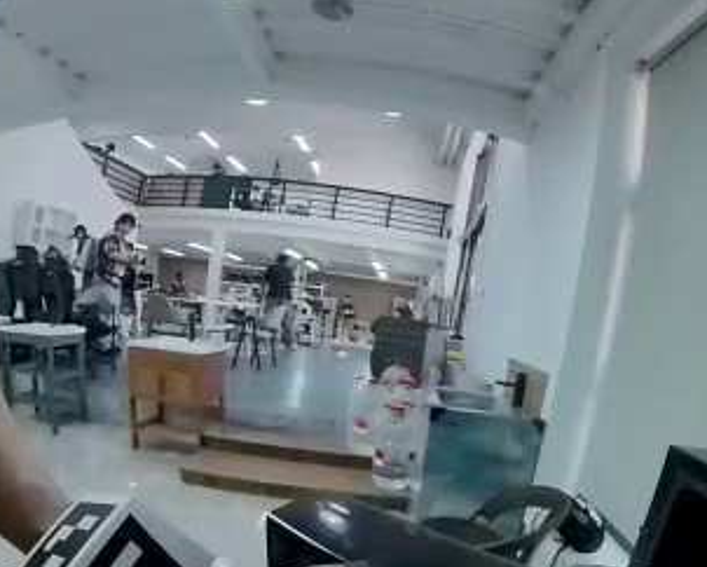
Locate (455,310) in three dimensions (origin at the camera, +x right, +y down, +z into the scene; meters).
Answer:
(1.628, 0.398, 5.652)

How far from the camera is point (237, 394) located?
120.08 inches

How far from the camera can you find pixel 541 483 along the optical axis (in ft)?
3.947

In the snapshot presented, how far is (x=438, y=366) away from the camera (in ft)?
9.735

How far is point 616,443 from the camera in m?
0.976

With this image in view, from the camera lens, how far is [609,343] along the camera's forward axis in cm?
120.7

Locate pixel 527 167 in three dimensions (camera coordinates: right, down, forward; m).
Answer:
(1.185, -0.900, 2.409)

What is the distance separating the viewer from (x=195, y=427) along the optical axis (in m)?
2.317

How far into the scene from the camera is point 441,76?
8.600ft

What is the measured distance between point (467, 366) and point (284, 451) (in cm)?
192.6

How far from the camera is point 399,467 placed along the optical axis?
1847 mm

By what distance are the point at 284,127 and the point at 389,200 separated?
2103 millimetres

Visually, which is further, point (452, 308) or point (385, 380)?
point (452, 308)

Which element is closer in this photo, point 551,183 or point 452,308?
point 551,183

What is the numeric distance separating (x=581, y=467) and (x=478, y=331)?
1.870 meters

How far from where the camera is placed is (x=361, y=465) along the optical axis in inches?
79.71

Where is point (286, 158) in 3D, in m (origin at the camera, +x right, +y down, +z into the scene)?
(-1.130, -2.066, 6.248)

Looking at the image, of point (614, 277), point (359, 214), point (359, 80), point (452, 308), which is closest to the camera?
point (614, 277)

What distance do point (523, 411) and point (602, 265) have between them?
744 mm

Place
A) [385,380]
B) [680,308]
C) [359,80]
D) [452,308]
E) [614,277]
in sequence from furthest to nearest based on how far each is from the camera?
[452,308], [359,80], [385,380], [614,277], [680,308]

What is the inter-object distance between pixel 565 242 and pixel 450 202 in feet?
15.713

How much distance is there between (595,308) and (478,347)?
1.694 metres

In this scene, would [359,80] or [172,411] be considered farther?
[359,80]
